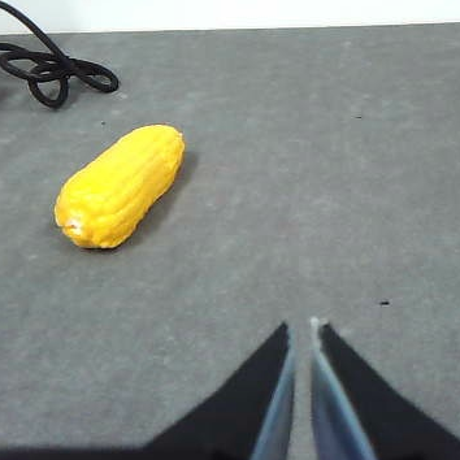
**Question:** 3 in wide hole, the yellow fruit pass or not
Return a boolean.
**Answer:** True

